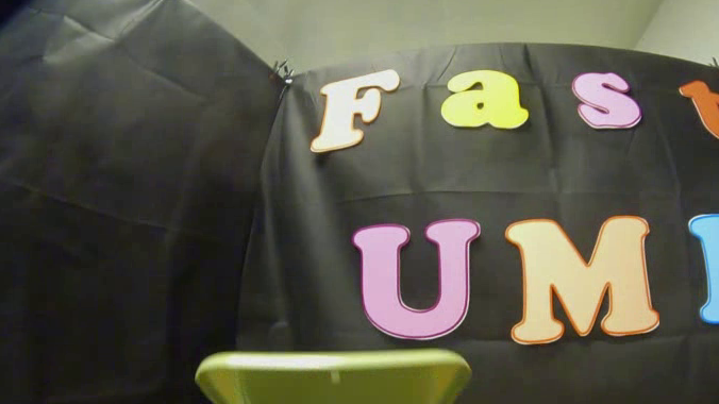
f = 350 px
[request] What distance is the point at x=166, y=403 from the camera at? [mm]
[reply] approximately 519 mm
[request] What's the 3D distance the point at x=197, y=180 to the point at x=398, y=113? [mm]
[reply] approximately 563 mm
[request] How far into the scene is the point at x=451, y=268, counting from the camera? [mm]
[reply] approximately 689 mm
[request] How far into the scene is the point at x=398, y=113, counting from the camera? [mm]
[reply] approximately 922 mm
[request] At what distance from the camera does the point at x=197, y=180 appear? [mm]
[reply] approximately 753 mm
